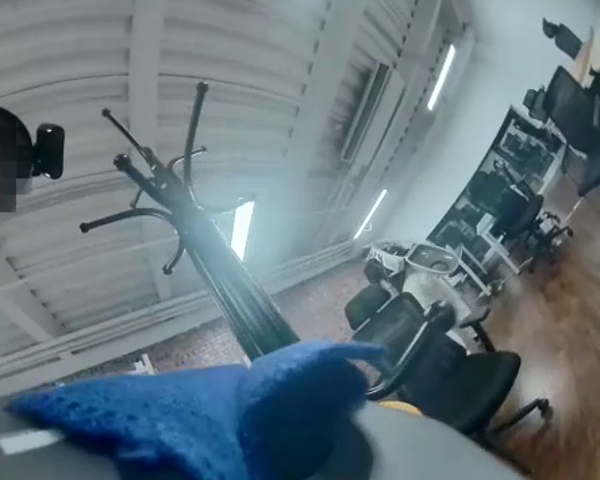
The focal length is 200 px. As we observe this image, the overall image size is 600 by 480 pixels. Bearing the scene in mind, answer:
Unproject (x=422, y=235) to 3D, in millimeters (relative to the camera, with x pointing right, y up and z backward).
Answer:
(2913, 159, -4750)

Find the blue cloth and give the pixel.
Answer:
(208, 438)

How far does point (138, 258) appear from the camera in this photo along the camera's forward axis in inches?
74.60

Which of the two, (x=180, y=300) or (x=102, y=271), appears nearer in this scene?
(x=102, y=271)

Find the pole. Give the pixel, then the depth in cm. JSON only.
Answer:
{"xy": [219, 276], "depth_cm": 22.4}

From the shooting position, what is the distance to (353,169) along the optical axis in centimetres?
319.1

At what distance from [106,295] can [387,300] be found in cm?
306.1

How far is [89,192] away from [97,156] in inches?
13.22

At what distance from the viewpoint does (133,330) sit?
193.0 cm

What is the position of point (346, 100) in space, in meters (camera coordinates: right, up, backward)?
(0.690, 1.879, -2.616)

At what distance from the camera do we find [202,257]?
242 mm

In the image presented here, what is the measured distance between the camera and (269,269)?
3.406 meters

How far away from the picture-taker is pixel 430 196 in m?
4.404

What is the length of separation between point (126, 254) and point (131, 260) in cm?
11.2

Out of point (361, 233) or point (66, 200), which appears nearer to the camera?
point (66, 200)

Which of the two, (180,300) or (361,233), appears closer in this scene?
(180,300)

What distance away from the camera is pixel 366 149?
3077mm

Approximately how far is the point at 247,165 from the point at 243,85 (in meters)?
0.850

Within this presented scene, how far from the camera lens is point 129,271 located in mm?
1876
